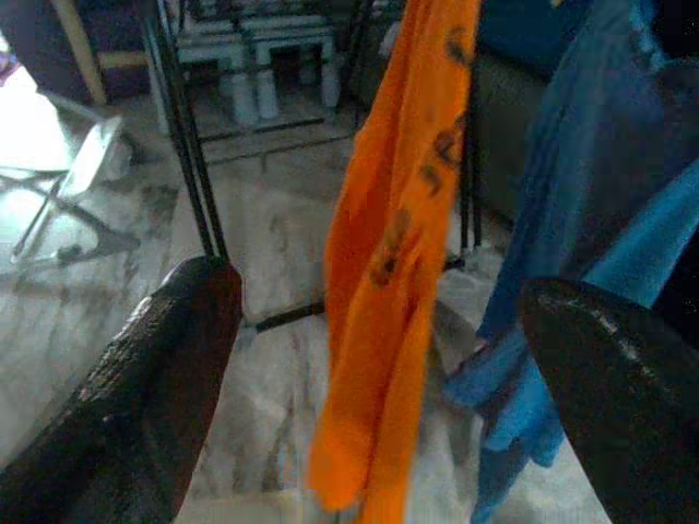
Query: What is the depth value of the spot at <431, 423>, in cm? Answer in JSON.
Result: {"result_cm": 79.7}
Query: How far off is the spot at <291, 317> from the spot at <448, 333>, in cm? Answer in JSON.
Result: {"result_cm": 33.2}
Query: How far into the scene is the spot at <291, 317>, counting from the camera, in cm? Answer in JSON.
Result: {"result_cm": 92.2}
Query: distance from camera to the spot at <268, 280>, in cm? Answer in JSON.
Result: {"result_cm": 100.9}
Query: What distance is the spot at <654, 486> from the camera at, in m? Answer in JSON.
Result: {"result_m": 0.063}
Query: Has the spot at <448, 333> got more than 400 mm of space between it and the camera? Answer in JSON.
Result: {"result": true}
